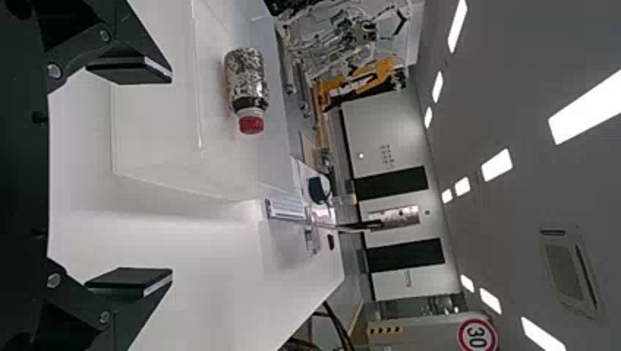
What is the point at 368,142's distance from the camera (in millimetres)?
7006

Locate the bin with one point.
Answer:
(157, 132)

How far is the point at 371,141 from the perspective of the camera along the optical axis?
7.007 metres

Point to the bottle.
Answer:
(246, 81)

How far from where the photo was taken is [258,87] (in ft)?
1.546

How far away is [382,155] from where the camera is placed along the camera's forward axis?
6.942 m

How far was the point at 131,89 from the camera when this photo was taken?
0.944ft
